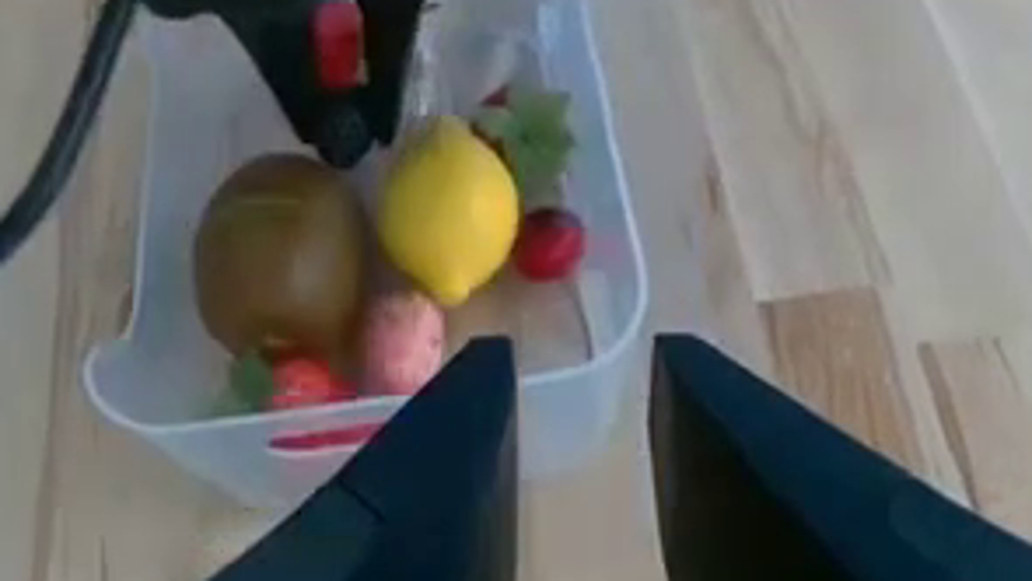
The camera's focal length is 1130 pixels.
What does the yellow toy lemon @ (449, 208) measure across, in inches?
About 1.6 inches, judging by the image.

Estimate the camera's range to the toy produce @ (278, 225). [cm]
About 32.6 centimeters.

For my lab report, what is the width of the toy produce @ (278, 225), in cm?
Somewhere near 5.0 centimeters.

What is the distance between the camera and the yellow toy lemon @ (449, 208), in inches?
12.7 inches from the camera.

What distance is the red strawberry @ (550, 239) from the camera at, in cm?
About 35.1 centimeters from the camera.

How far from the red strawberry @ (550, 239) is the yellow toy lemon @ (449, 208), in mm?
They're about 42 millimeters apart.

